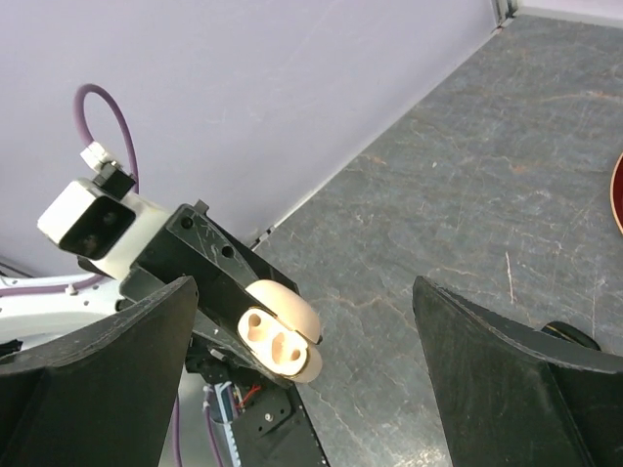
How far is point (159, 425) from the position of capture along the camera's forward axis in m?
0.113

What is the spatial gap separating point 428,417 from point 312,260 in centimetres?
30.7

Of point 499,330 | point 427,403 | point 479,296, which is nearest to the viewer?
point 499,330

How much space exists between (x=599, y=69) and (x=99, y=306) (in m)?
0.717

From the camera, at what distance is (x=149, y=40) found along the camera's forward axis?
1.840 ft

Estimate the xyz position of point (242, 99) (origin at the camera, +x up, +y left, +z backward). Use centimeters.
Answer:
(23.5, 12.1, -66.4)

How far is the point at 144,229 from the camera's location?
0.260 metres

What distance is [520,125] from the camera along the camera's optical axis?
1.861 ft

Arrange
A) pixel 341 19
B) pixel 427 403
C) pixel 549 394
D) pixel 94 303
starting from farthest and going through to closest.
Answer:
pixel 341 19 → pixel 427 403 → pixel 94 303 → pixel 549 394

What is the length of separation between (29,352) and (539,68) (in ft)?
2.410

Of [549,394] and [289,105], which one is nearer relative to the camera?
[549,394]

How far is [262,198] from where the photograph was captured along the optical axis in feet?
2.605

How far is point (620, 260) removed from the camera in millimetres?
406

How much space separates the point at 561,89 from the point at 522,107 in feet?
0.182

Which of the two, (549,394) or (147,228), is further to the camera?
(147,228)

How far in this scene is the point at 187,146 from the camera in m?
0.672

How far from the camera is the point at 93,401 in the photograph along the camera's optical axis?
7.8 centimetres

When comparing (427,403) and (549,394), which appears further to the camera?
(427,403)

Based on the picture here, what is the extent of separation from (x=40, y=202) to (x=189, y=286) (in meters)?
0.635

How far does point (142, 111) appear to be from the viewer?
0.612 meters

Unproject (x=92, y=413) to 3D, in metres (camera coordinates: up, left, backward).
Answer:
(-0.037, 0.045, -0.077)

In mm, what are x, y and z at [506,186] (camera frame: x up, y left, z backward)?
(66, -269, -527)

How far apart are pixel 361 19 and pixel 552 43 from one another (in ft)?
1.038
